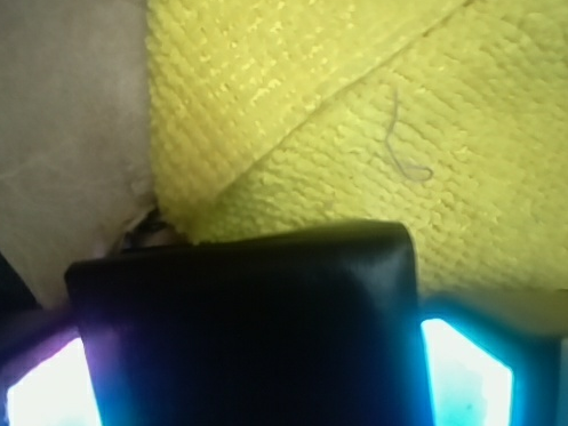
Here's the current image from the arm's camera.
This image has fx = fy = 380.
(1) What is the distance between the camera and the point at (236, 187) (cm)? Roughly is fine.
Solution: roughly 6 cm
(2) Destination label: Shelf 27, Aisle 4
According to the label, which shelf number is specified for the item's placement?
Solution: The label specifies shelf 27.
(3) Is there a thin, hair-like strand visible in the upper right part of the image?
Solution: Yes, a thin, curved strand is visible there.
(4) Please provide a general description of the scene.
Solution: A yellow, textured fabric with a diagonal fold or edge fills much of the upper view, with a plain greyish-beige surface to its left. A dark, box-like object occupies the lower centre, between two brightly glowing areas tinged with purple and blue.
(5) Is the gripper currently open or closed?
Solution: Open, with its sides apart
